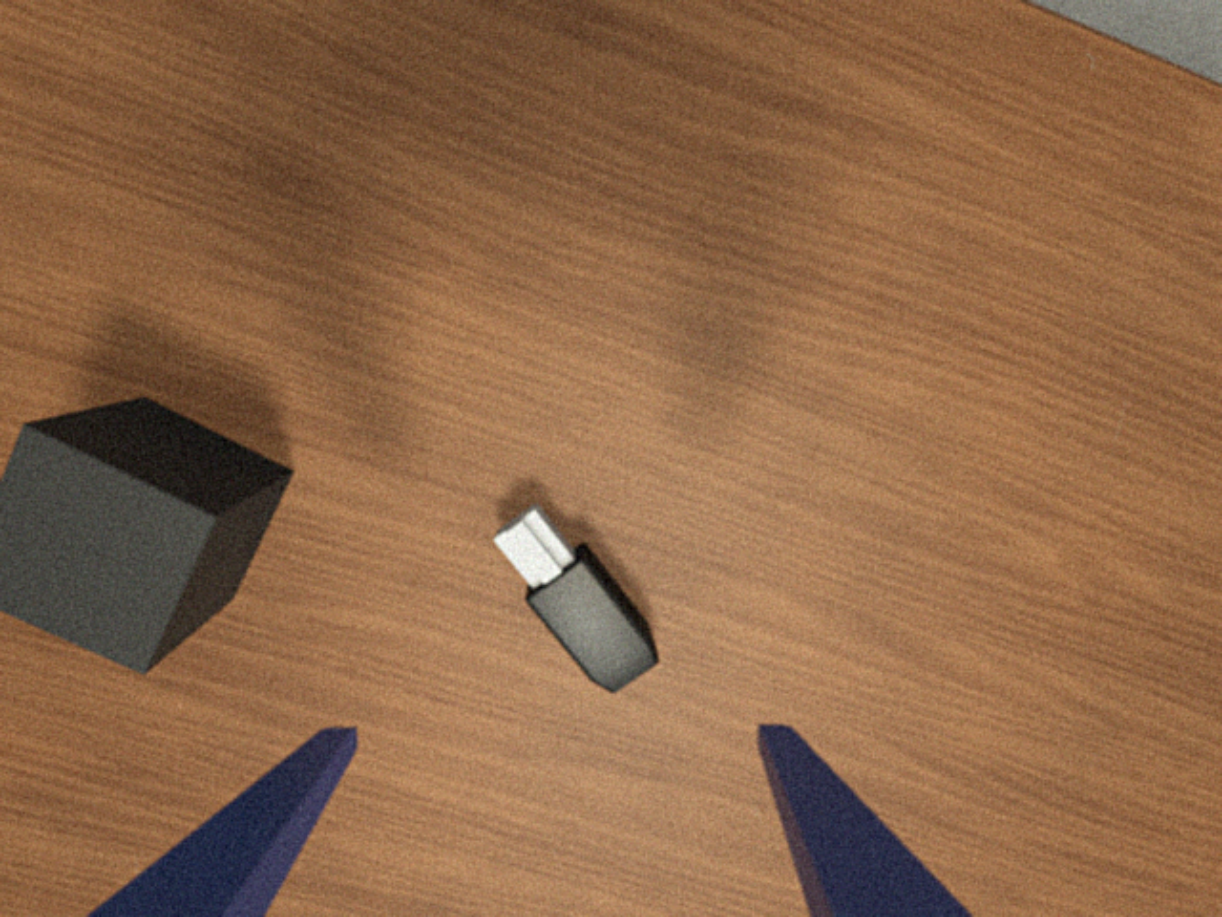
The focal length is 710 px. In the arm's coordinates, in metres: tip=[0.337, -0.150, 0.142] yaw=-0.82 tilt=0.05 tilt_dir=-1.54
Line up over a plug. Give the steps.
Plug: pixel (579, 602)
Going straight down, the gripper lands at: (565, 610)
Offset right in the image ≈ 0.003 m
Offset up in the image ≈ 0.002 m
Image right, in the arm's axes = (cos(yaw), sin(yaw)) = (cos(-0.82), sin(-0.82)) = (0.682, -0.731)
Image up, in the arm's axes = (-sin(yaw), cos(yaw)) = (0.731, 0.682)
Move = offset right × image right + offset up × image up = 0.003 × (0.682, -0.731) + 0.002 × (0.731, 0.682) = (0.004, -0.001) m
Target = tip + move = (0.337, -0.150) + (0.004, -0.001) = (0.341, -0.151) m
Distance to move = √(0.004² + (-0.001)²) = 0.004 m
Lined up before the move (within 0.02 m)? 0.004 < 0.02, so yes
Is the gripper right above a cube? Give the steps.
Cube: pixel (128, 528)
Going straight down, the gripper lands at: (565, 610)
Offset right in the image ≈ -0.079 m
Offset up in the image ≈ 0.030 m
Image right, in the arm's axes = (cos(yaw), sin(yaw)) = (cos(-0.82), sin(-0.82)) = (0.682, -0.731)
Image up, in the arm's axes = (-sin(yaw), cos(yaw)) = (0.731, 0.682)
Move = offset right × image right + offset up × image up = -0.079 × (0.682, -0.731) + 0.030 × (0.731, 0.682) = (-0.032, 0.078) m
Target = tip + move = (0.337, -0.150) + (-0.032, 0.078) = (0.305, -0.072) m
Distance to move = √((-0.032)² + 0.078²) = 0.084 m
Lined up (within 0.02 m)? 0.084 ≥ 0.02, so no
